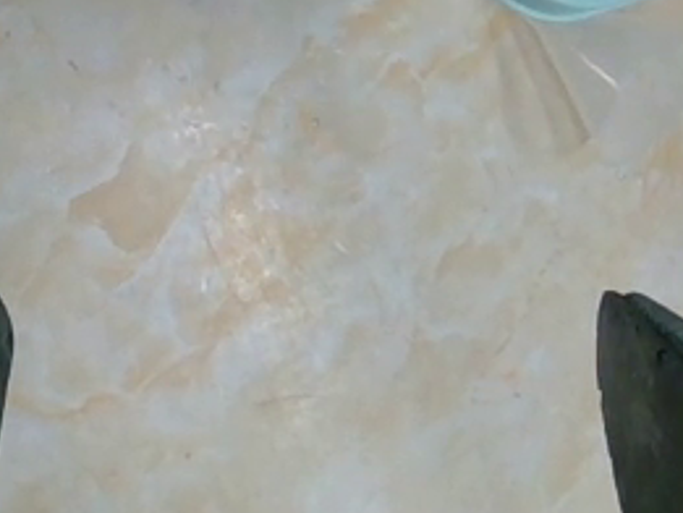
Tell me the distance from the viewpoint to pixel <545, 276>. Use cm. Return JSON. Answer: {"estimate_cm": 43}
So how far is pixel <655, 132> from pixel <208, 51>? Use cm. Return JSON. Answer: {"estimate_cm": 20}
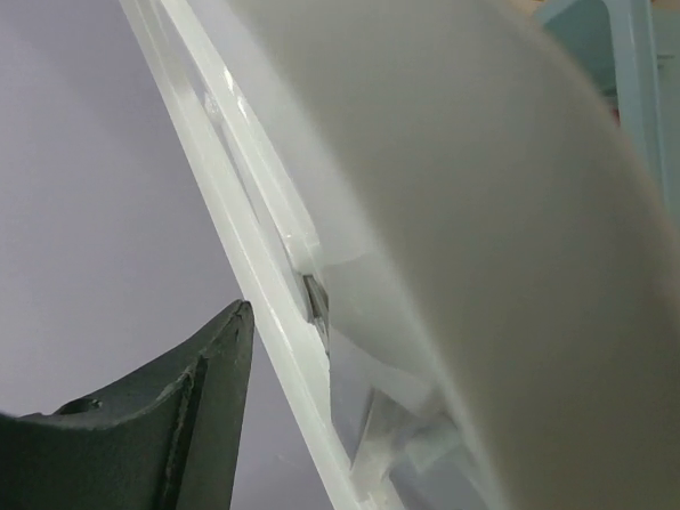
Tell me the distance from the viewpoint to pixel <146, 151>. Use cm. Return JSON. Answer: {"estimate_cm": 58}
So how far is pixel <129, 217> from pixel <96, 138>? Use cm. Return JSON. Answer: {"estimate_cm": 10}
